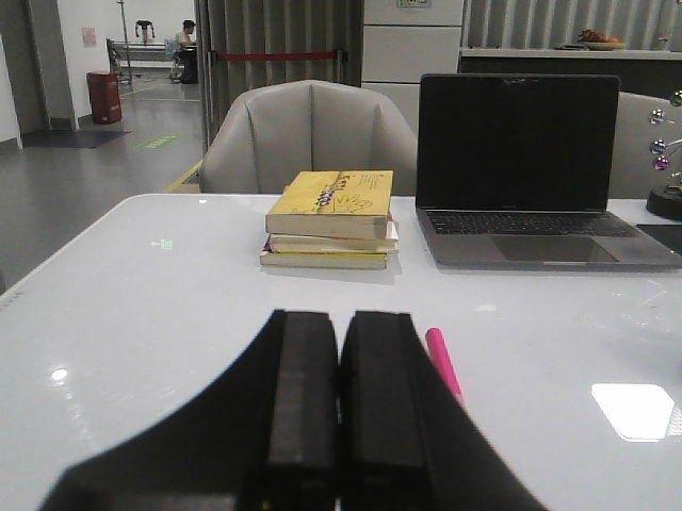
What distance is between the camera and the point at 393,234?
0.64m

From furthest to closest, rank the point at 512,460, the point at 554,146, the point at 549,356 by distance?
the point at 554,146 > the point at 549,356 > the point at 512,460

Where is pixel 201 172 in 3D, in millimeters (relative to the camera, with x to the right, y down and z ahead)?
(-281, -118, 1050)

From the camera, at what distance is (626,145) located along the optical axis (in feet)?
3.57

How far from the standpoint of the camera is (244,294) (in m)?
0.56

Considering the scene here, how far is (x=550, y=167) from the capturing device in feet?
2.68

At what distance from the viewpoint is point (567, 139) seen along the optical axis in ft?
2.65

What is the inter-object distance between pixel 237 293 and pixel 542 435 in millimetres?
331

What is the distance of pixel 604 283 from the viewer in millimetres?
603

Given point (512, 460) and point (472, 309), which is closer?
point (512, 460)

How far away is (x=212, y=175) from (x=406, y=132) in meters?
0.42

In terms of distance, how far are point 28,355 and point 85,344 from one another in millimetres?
45

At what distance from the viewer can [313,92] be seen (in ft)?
3.89

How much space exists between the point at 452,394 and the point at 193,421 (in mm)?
42

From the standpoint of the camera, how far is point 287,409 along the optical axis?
3.17 inches

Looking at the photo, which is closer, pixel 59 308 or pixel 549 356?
pixel 549 356

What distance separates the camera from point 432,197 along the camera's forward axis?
0.82m

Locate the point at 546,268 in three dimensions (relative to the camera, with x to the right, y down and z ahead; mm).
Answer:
(247, 45, 637)

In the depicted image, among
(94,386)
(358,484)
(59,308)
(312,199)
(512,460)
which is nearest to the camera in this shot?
(358,484)

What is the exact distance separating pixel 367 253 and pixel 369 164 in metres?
0.56

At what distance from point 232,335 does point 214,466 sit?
1.440 feet

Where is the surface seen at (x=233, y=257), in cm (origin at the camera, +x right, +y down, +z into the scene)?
(-13.6, 3.2, 65.8)

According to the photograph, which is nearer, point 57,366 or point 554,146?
point 57,366
